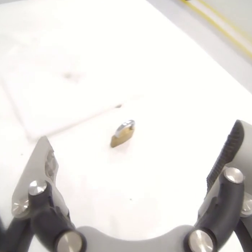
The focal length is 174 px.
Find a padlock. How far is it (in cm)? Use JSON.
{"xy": [122, 134], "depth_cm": 29.0}
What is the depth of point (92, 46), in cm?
41.9
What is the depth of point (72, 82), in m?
0.353
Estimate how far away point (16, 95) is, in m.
0.307
